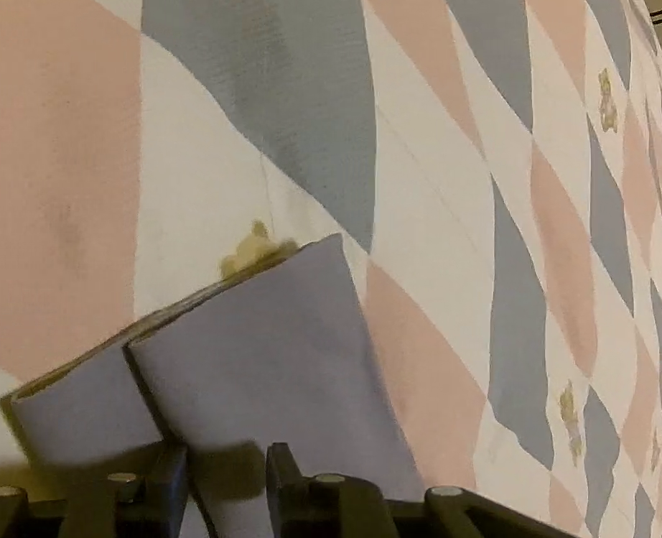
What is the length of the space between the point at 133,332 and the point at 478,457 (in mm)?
243

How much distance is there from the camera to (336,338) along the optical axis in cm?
19.2

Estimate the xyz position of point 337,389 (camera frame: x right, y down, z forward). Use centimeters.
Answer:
(0.3, 4.2, 18.8)

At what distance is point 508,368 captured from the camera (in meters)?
0.347

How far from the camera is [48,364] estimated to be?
0.422 feet

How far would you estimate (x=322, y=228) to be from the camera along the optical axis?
0.724ft

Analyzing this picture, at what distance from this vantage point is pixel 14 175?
5.12 inches

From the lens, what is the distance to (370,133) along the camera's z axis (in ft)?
0.825

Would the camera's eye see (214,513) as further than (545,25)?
No

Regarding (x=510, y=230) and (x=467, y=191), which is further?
(x=510, y=230)

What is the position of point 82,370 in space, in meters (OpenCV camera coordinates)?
(-0.066, 0.027, 0.132)

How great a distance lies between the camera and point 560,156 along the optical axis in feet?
1.505

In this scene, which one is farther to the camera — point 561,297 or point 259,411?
point 561,297

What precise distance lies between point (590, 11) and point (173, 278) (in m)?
0.590

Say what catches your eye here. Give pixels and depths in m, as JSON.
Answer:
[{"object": "lavender-grey garment", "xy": [278, 341], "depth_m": 0.174}]

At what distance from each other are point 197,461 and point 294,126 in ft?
0.449

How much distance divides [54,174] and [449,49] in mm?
282

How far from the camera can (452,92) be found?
324mm
